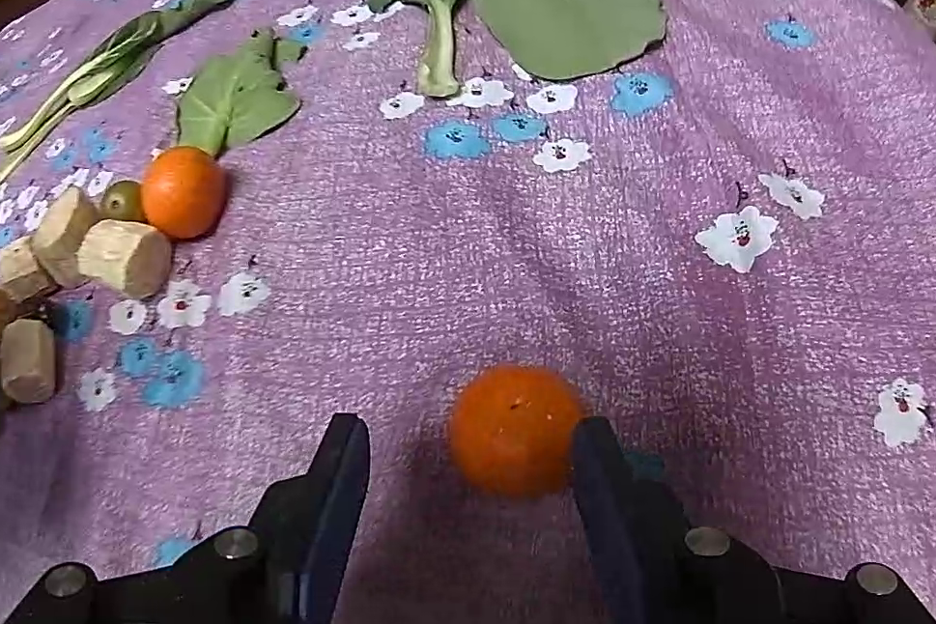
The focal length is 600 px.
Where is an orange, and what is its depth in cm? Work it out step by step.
Pixel: (512, 421)
Edge pixels: (498, 493), (527, 366)
Size in the image = √((527 − 498)² + (493 − 366)²) = 130 px
True size ≈ 3.2 cm
Depth = focal length × true size ÷ size in the image = 600 × 3.2 ÷ 130 = 14.8 cm
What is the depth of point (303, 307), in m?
0.197
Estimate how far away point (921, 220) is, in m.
0.166
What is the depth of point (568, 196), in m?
0.202
